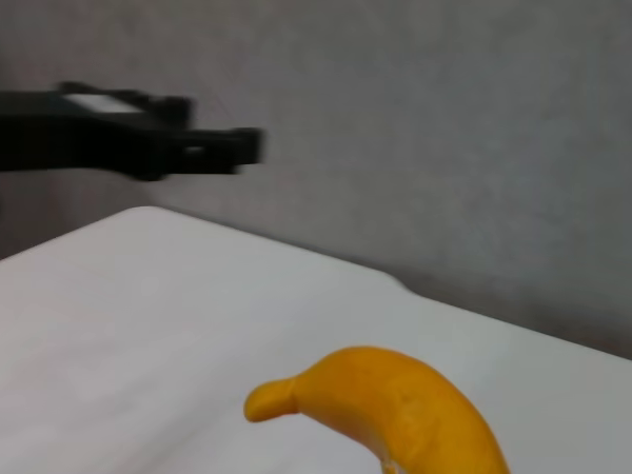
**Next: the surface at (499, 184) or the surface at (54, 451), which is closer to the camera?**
the surface at (54, 451)

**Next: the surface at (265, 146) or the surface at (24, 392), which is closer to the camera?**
the surface at (24, 392)

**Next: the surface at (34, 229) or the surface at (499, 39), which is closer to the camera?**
the surface at (499, 39)

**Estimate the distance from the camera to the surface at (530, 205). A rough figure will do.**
58 cm

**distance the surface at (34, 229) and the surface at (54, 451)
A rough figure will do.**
85 cm

